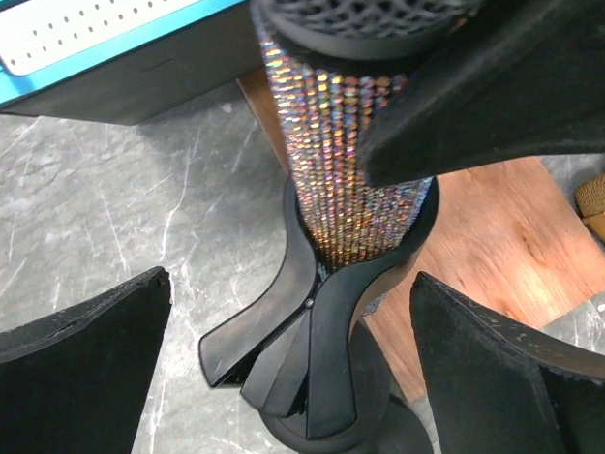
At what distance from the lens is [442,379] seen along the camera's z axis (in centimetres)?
11.2

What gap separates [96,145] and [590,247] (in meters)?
0.474

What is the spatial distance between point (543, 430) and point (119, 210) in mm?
390

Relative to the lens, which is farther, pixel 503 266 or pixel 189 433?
pixel 503 266

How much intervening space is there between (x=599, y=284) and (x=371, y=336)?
211mm

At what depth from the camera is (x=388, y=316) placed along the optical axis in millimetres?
357

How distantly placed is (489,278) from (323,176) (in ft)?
1.062

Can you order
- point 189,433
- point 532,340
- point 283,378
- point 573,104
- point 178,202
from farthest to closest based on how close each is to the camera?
point 178,202
point 189,433
point 283,378
point 532,340
point 573,104

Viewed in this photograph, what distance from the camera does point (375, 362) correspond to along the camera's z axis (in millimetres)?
340

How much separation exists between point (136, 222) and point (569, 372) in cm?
38.0

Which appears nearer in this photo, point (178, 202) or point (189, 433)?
point (189, 433)

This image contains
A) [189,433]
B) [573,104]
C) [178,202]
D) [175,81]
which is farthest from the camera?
[178,202]

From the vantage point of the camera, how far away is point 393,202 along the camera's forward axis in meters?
0.098

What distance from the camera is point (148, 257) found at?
0.381m

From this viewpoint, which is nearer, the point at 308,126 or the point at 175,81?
the point at 308,126

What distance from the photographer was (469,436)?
95mm

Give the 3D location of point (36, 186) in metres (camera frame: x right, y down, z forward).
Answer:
(-0.253, -0.039, 0.397)

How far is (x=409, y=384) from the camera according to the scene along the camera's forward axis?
0.344 m

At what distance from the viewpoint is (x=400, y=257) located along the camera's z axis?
0.410 feet

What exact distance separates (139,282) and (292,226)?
0.050 metres

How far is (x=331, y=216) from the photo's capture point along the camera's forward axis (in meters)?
0.106

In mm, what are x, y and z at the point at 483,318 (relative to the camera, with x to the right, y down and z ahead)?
(43, 22, 99)

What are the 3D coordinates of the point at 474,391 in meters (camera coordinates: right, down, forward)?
(0.038, 0.037, 0.092)
